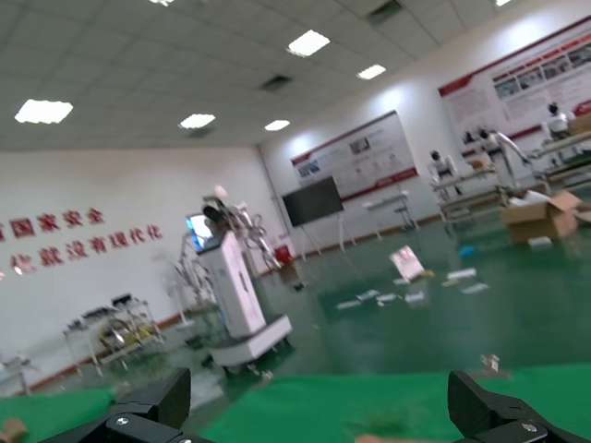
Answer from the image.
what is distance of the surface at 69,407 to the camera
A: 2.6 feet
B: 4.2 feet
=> B
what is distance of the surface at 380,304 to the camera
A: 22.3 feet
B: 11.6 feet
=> B
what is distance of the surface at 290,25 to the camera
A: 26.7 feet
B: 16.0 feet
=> B
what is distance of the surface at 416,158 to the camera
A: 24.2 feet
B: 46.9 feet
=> A
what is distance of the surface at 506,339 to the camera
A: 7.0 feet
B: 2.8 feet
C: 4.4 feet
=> A
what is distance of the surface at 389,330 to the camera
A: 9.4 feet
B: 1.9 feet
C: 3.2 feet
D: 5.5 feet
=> A
